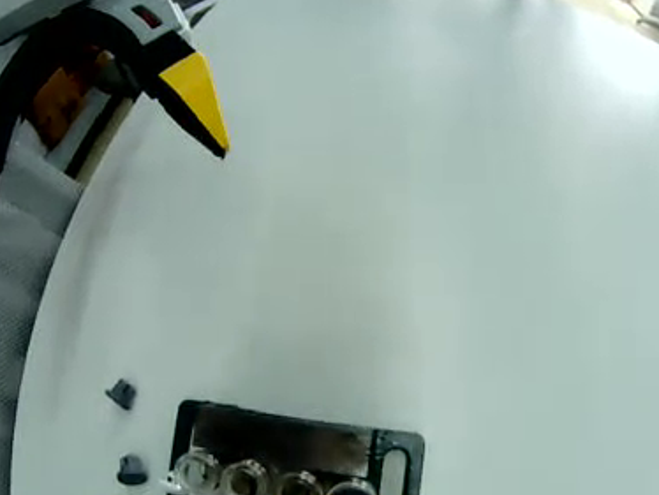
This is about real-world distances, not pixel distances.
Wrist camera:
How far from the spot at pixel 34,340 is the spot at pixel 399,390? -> 27.1 cm
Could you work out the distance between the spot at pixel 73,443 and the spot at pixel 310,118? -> 29.6 cm
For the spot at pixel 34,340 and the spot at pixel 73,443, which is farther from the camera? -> the spot at pixel 34,340
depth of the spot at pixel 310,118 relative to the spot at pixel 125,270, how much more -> 5.5 cm
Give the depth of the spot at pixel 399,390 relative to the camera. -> 18.6 cm
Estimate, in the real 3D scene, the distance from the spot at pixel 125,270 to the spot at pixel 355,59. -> 27.7 cm
